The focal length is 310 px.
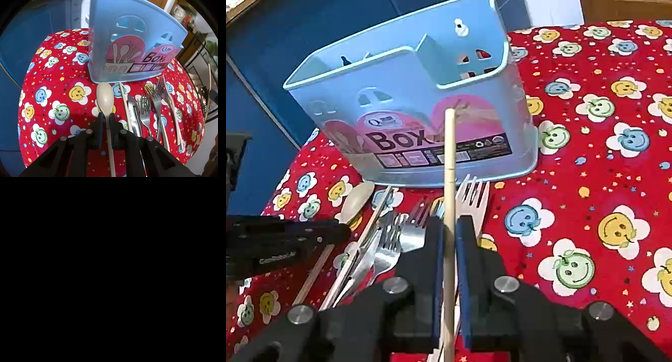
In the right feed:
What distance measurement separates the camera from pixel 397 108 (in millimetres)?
221

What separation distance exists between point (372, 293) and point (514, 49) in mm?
401

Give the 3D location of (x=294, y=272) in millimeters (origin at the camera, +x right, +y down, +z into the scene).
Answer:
(-165, 103, 292)

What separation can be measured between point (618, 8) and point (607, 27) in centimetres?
104.0

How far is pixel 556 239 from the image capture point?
0.214 m

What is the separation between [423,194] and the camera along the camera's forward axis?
11.66 inches

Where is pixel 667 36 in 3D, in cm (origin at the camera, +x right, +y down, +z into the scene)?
(28.7, -17.8, 29.3)

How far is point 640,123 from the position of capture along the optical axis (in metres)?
0.239

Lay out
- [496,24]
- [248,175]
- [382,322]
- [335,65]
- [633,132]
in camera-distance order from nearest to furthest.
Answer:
[382,322], [496,24], [633,132], [335,65], [248,175]

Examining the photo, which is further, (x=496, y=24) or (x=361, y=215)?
(x=361, y=215)

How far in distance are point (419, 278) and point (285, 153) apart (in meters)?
0.717

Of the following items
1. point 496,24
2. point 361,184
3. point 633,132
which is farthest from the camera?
point 361,184

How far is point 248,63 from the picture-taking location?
539 mm

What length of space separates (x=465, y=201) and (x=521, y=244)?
0.057 meters

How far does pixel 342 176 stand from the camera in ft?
1.191

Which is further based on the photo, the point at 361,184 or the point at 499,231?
the point at 361,184

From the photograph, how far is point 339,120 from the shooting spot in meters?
0.250

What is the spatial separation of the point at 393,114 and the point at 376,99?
17 mm

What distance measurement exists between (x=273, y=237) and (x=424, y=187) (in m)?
0.150

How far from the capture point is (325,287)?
0.881ft

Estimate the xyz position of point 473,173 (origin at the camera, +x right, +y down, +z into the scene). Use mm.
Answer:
(22, -7, 270)

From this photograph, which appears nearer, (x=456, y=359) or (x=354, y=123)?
(x=456, y=359)

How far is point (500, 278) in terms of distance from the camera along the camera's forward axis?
8.6 centimetres
